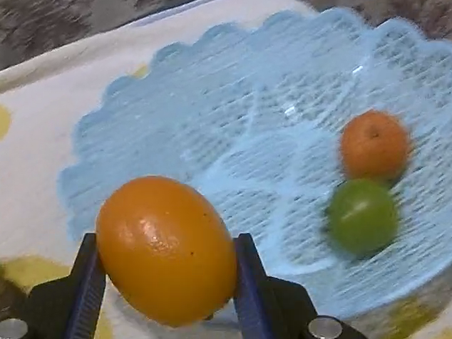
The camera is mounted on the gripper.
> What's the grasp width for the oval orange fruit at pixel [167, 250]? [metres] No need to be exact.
roughly 0.03 metres
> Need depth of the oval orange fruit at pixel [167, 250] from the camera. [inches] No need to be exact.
roughly 4 inches
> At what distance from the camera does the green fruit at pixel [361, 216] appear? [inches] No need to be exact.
roughly 7 inches
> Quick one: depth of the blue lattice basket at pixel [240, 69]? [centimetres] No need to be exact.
roughly 28 centimetres
